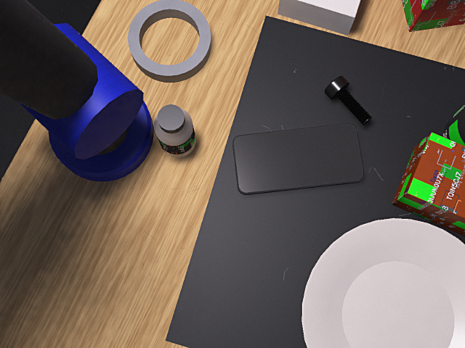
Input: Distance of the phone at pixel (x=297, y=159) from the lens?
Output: 78.1 centimetres
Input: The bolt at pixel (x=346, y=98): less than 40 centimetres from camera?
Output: nope
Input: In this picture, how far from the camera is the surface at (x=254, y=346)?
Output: 74.0 centimetres
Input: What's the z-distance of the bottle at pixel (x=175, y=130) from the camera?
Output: 70.7 centimetres
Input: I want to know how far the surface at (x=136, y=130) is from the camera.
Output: 76.3 centimetres
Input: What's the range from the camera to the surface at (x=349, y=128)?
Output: 79.0 centimetres
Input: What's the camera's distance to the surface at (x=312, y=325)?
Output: 72.6 centimetres
